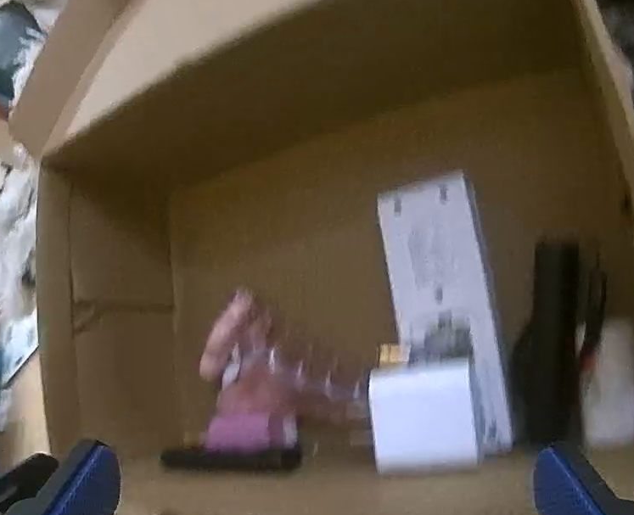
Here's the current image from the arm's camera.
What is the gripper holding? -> Nothing.
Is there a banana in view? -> No, there isn't.
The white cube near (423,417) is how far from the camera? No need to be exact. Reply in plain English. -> The white cube near (423,417) appears at a camera distance of 19 cm.
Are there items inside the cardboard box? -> Yes, several items.
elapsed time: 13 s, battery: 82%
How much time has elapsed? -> 13 seconds have elapsed.
